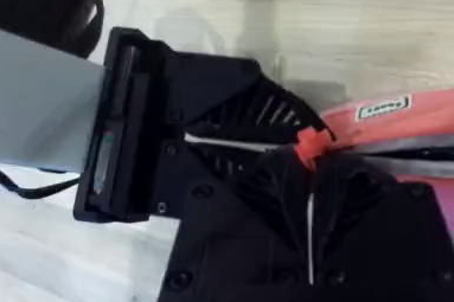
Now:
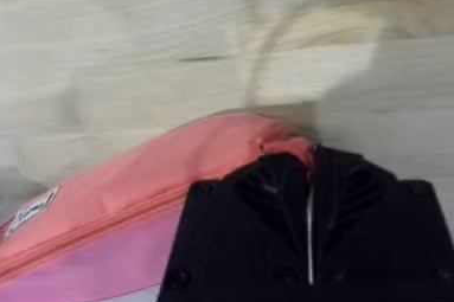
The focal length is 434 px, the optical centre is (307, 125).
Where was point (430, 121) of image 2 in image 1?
out of view
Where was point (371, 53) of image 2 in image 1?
out of view
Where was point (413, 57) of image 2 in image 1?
out of view
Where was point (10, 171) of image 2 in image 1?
[337, 93]
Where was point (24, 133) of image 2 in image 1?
[364, 61]
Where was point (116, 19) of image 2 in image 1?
out of view
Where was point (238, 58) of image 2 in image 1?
out of view
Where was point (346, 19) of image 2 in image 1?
out of view
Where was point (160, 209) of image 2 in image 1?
out of view
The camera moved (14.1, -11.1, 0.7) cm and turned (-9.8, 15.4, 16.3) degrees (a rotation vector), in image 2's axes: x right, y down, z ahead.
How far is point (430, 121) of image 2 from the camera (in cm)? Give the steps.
Match in image 1: out of view, so can't triangulate
Depth: about 28.4 cm
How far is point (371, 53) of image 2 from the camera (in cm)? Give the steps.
Match in image 1: out of view, so can't triangulate
Depth: about 28.3 cm
